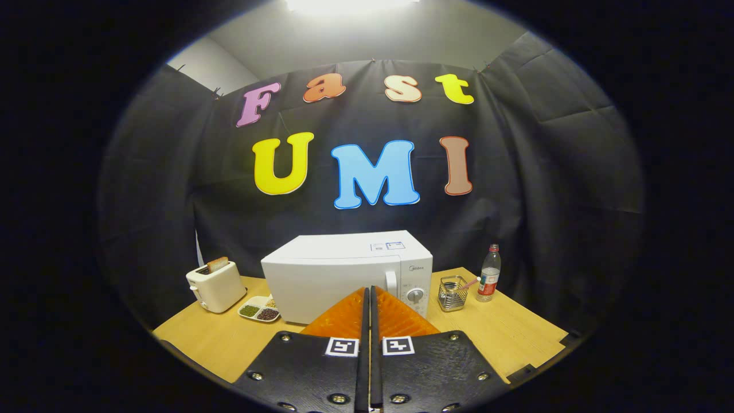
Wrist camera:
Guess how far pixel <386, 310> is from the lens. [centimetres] Around 10.5 cm.
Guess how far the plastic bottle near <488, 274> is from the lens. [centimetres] Around 44.6 cm.
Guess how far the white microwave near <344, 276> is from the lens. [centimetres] Around 37.5 cm.
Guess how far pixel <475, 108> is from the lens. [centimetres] Around 72.3 cm.
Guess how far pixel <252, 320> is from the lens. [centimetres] Around 39.8 cm.
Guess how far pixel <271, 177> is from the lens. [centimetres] Around 74.9 cm.
